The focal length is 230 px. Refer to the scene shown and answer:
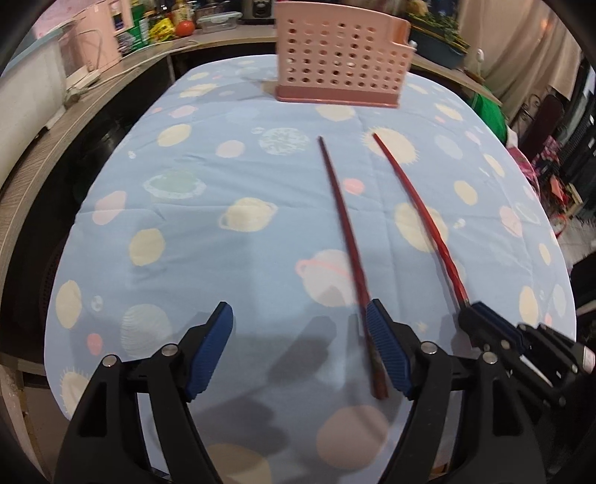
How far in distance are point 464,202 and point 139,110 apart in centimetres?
73.2

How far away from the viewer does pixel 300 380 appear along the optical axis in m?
0.120

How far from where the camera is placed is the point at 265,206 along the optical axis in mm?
180

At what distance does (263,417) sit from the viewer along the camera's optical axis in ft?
0.350

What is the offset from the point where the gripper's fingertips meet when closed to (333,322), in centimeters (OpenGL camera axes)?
(2.3, -1.7, -0.8)

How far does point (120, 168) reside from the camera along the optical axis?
0.661 feet

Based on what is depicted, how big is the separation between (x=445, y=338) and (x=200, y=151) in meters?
0.281

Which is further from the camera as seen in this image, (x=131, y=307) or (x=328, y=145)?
(x=328, y=145)

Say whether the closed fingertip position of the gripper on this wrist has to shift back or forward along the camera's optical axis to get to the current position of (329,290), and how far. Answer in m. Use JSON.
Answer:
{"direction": "forward", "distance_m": 0.019}

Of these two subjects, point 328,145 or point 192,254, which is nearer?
point 192,254

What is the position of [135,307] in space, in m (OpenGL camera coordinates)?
(-0.120, -0.048, -0.133)

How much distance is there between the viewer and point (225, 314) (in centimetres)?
10.6

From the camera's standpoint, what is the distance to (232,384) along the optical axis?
11.6cm

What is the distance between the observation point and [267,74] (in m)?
0.328

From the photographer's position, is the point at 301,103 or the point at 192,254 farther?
the point at 301,103

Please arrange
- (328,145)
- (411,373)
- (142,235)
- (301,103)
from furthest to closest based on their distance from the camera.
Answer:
(301,103), (328,145), (142,235), (411,373)

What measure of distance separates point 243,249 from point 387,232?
111 millimetres

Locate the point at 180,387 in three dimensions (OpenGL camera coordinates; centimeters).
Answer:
(-3.9, -4.9, -5.7)

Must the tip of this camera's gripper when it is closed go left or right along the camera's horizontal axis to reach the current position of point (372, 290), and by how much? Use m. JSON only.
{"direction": "right", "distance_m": 0.051}

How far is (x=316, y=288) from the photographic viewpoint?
0.150 m

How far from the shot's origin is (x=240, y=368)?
0.398ft

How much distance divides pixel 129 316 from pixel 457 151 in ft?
1.322

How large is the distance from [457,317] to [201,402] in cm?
19.1

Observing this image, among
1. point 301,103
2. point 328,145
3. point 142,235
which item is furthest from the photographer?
point 301,103

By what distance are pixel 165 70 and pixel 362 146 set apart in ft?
1.976

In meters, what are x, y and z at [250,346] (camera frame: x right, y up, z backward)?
(-0.029, -0.064, -0.129)

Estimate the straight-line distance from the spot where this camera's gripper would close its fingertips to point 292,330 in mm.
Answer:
21
